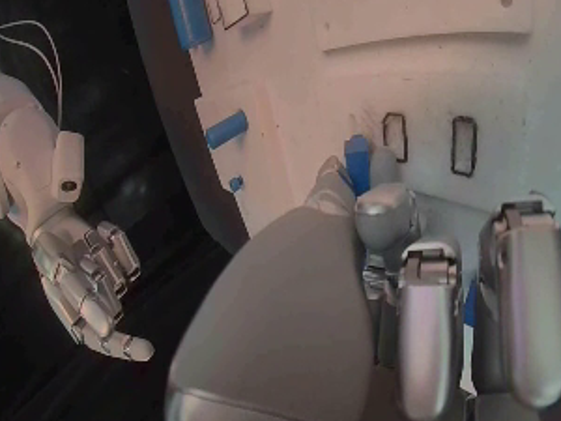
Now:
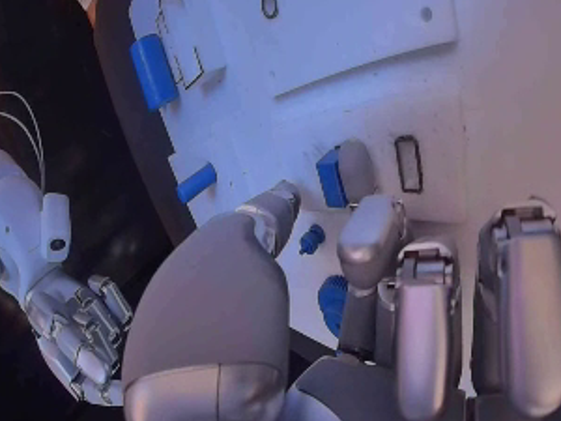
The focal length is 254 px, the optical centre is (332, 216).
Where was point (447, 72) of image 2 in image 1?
[516, 62]
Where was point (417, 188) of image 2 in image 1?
[468, 171]
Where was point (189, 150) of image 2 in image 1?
[219, 95]
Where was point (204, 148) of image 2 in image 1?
[237, 95]
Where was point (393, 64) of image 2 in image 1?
[462, 41]
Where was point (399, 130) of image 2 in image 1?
[459, 109]
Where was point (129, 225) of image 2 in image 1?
[143, 167]
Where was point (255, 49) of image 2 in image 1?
out of view
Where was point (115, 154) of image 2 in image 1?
[134, 94]
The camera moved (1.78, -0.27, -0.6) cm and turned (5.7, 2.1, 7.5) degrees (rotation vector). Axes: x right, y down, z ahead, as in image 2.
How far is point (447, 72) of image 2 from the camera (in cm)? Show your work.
Same point in image 1: (516, 62)
Lens distortion: too large to triangulate
Depth ≈ 9.8 cm
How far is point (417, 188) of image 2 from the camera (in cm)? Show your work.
Same point in image 1: (468, 171)
Lens distortion: too large to triangulate
Depth ≈ 12.5 cm
